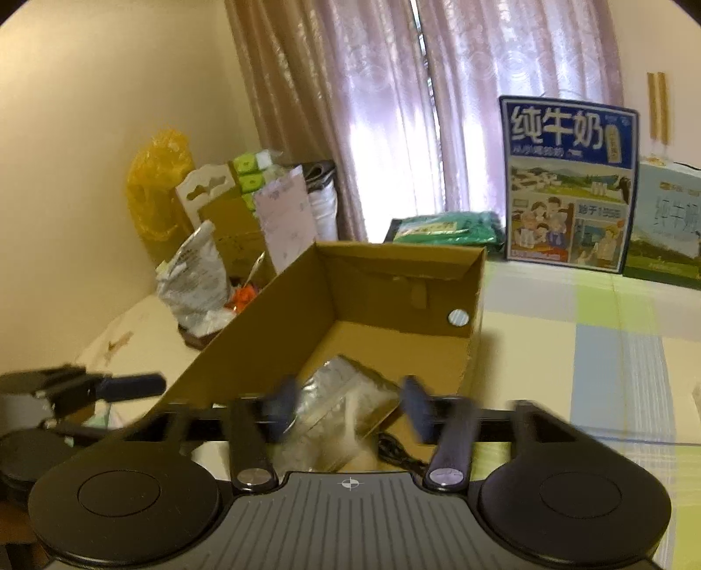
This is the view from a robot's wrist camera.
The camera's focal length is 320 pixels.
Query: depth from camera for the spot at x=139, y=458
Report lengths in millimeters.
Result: It's roughly 55 mm from the lens.
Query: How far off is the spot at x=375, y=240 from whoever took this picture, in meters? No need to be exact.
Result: Approximately 1.71 m.
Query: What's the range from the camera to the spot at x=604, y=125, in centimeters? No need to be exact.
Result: About 31 cm from the camera.
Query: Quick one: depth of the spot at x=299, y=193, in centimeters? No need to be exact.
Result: 129 cm, roughly.
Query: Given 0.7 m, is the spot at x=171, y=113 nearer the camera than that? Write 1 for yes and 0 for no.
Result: 0
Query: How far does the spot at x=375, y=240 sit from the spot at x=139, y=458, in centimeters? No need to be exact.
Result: It's about 171 cm.
